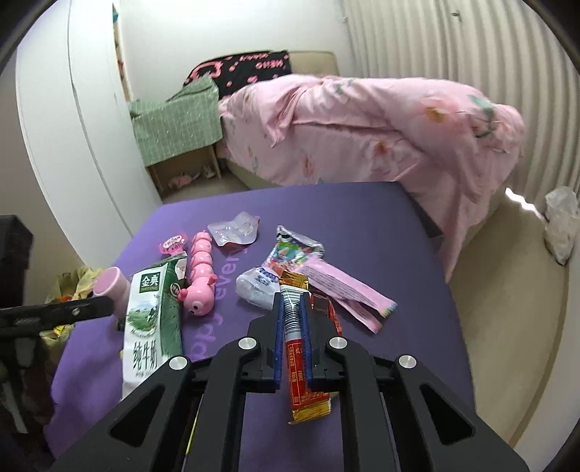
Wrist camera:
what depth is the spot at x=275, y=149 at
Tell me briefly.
The depth is 0.837 m.
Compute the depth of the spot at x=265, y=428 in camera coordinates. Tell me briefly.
0.135 m.
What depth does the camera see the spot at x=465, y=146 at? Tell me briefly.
Depth: 0.238 m.
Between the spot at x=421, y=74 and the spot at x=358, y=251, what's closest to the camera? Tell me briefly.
The spot at x=358, y=251 is closer.
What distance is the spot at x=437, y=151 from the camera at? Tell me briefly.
Depth: 0.287 m.
